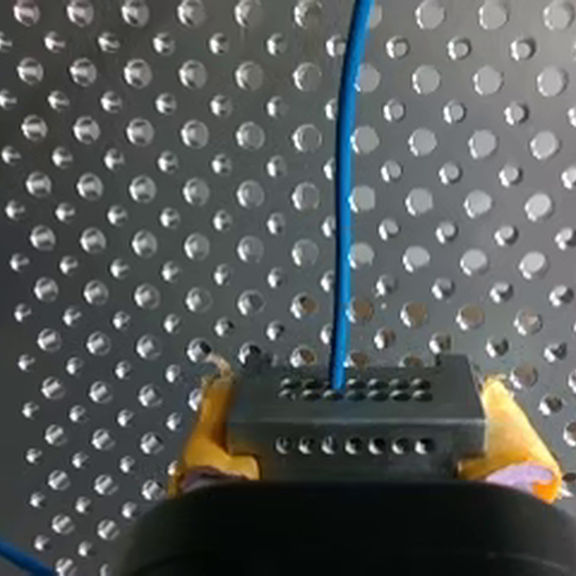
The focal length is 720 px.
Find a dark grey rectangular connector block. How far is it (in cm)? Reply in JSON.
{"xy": [387, 428], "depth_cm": 11.3}
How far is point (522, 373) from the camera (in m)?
0.260
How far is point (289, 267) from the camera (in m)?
0.261
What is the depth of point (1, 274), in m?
0.278
